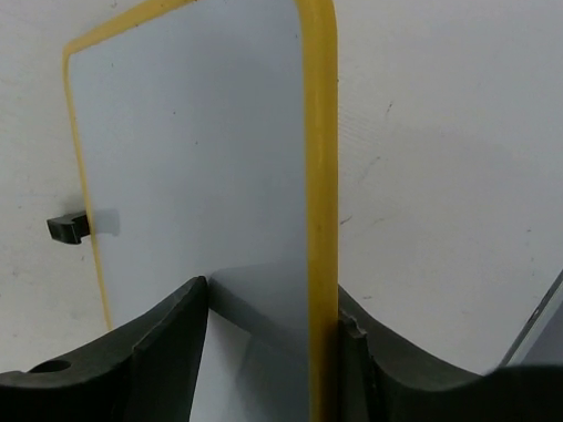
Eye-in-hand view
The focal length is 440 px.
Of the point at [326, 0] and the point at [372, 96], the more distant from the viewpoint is the point at [372, 96].
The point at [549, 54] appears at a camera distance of 10.8 inches.
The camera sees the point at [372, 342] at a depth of 3.5 inches.
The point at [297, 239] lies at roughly 4.2 inches from the camera.
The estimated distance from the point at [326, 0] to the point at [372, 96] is 7.3 inches.
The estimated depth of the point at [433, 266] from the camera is 12.1 inches.
